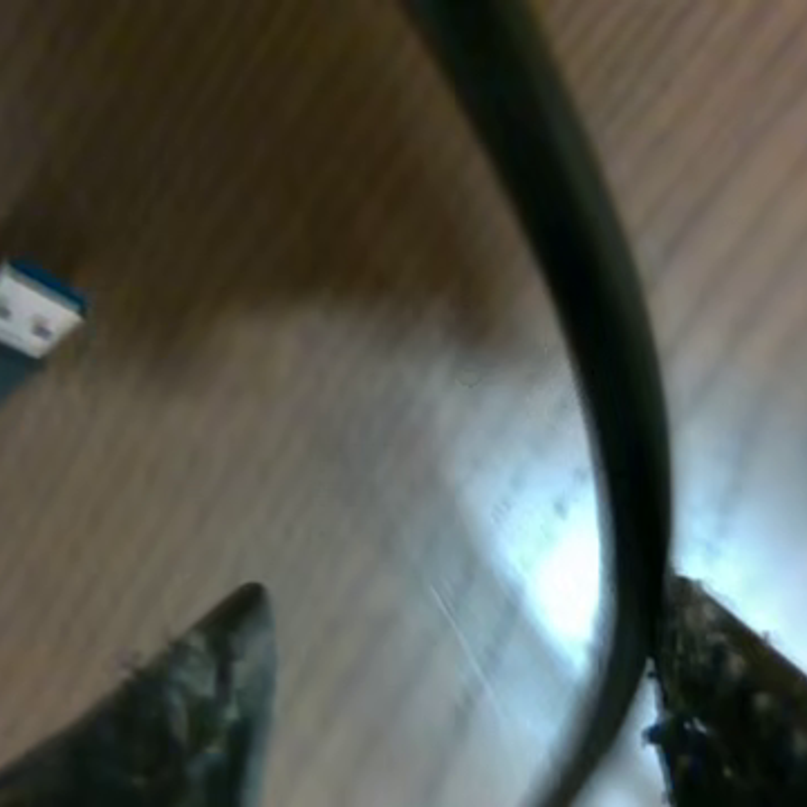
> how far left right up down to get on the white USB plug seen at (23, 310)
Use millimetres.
left by 68 mm, up by 36 mm
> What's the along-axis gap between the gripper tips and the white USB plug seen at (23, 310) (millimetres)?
39 mm
